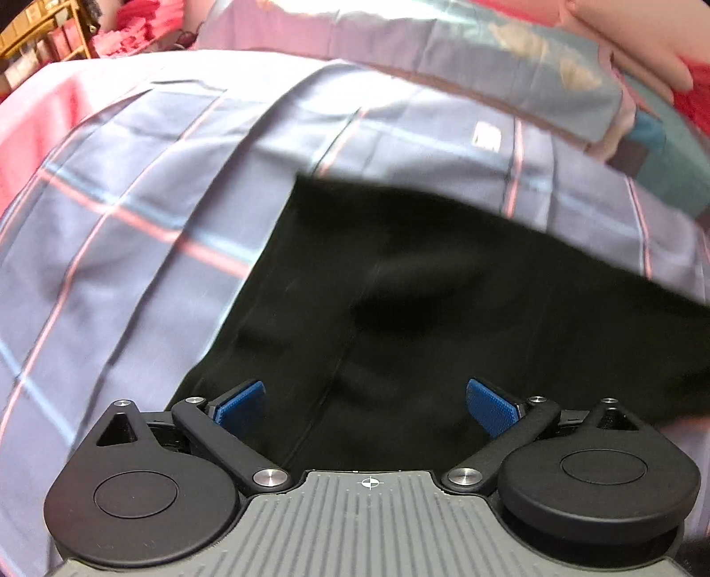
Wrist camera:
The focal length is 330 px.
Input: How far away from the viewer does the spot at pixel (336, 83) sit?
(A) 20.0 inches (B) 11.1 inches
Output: B
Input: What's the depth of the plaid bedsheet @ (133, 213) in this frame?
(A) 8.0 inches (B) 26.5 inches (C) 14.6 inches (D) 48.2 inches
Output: A
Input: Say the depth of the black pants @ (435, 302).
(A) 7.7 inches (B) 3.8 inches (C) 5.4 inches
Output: A
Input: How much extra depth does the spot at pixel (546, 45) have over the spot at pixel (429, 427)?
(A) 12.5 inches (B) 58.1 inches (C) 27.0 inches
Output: A
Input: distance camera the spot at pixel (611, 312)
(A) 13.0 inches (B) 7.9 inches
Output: B
